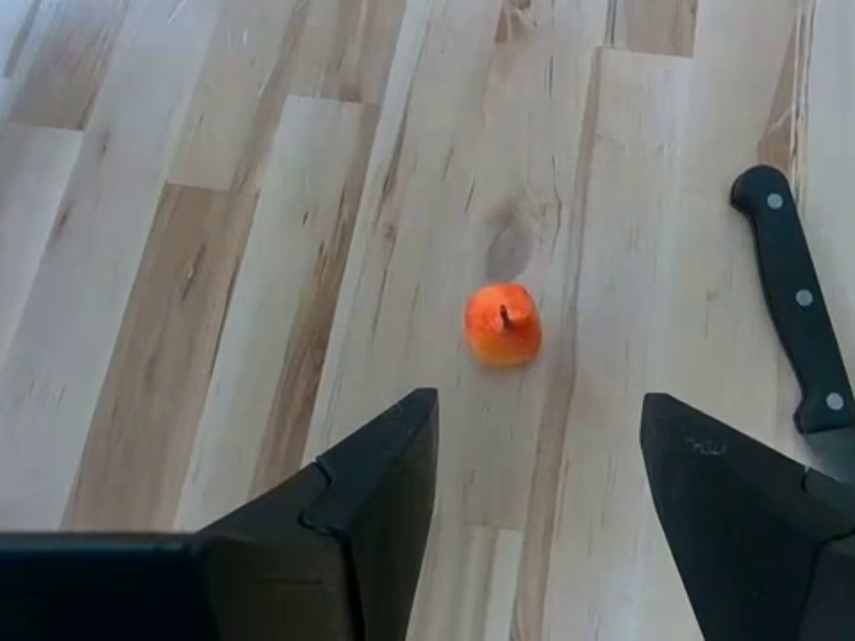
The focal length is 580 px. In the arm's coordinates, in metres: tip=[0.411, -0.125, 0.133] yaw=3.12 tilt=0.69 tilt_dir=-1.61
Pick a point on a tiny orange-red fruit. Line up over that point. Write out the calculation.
Tiny orange-red fruit: at (504, 327)
Going straight down, the gripper lands at: (510, 477)
Error right in the picture: about -0.004 m
Error up in the picture: about 0.048 m
Picture right, in the arm's axes = (cos(yaw), sin(yaw)) = (cos(3.12), sin(3.12)) = (-1.000, 0.022)
Picture up, in the arm's axes = (-sin(yaw), cos(yaw)) = (-0.022, -1.000)
Move = error right * picture right + error up * picture up = -0.004 * (-1.000, 0.022) + 0.048 * (-0.022, -1.000) = (0.003, -0.048) m
Target = tip + move = (0.411, -0.125) + (0.003, -0.048) = (0.414, -0.173) m
Length of the move = sqrt(0.003^2 + (-0.048)^2) = 0.048 m
Lined up before the move (within 0.02 m)? 0.048 >= 0.02, so no
